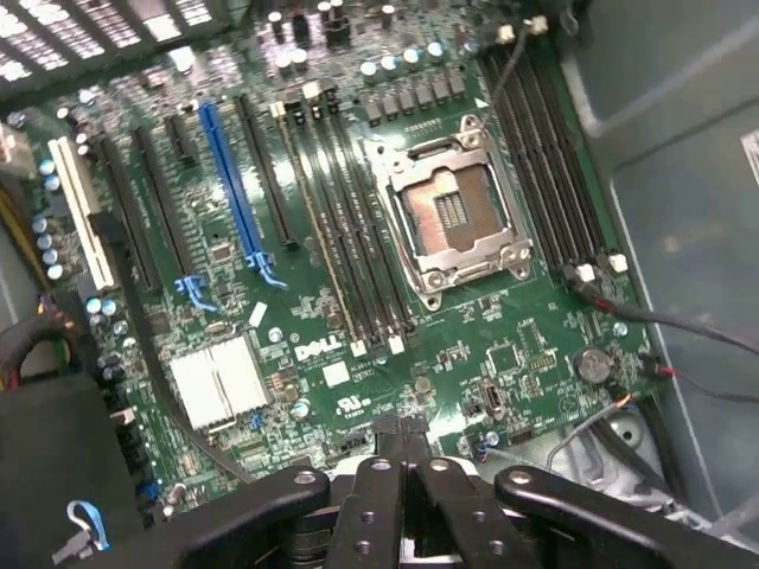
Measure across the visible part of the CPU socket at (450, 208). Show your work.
Physical size ~ 8.4 cm
Edge pixels: (428, 142), (475, 279)
Size in the image = sqrt((475 - 428)**2 + (279 - 142)**2) = 145 px
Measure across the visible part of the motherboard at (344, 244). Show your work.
Physical size ~ 30.5 cm
Edge pixels: (90, 325), (591, 167)
Size in the image = sqrt((591 - 90)**2 + (325 - 167)**2) = 525 px
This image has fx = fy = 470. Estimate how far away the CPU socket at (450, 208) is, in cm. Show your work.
Distance = focal length * physical size / size in the image = 470 * 8.4 / 145 = 27.2 cm
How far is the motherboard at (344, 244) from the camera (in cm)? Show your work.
Distance = focal length * physical size / size in the image = 470 * 30.5 / 525 = 27.3 cm
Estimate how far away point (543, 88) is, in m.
0.28
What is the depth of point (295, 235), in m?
0.27
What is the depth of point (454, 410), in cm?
27.6
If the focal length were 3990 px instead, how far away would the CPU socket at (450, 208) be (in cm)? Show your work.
Distance = focal length * physical size / size in the image = 3990 * 8.4 / 145 = 231.1 cm
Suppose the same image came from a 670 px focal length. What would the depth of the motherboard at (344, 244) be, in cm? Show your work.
Distance = focal length * physical size / size in the image = 670 * 30.5 / 525 = 38.9 cm
